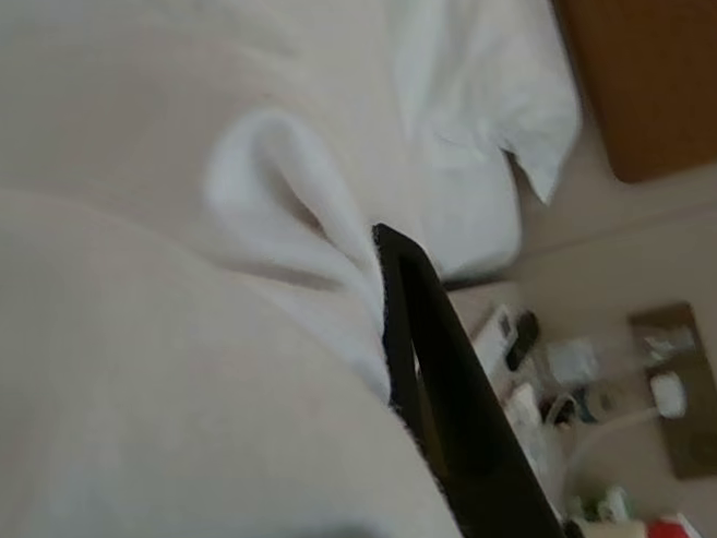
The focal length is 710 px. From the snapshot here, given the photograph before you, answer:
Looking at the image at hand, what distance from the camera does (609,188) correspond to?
1.10 m

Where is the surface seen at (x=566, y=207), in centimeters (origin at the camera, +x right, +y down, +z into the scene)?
(31.9, -9.3, 113.2)

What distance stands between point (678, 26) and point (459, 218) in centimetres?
44.5

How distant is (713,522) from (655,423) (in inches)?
6.03

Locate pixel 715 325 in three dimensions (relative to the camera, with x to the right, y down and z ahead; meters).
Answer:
(0.501, 0.081, 1.044)

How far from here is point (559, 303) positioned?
113.8 cm

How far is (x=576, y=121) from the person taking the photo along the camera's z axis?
105.2cm

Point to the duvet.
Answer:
(52, 343)

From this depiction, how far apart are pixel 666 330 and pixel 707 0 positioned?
448 mm

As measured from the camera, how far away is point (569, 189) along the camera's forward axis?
44.49 inches

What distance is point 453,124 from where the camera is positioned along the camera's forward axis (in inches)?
30.95

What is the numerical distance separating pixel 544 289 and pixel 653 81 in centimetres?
33.7

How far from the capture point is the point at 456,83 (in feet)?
2.60

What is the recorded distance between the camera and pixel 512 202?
3.224 ft

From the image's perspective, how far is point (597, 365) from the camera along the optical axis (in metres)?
1.07
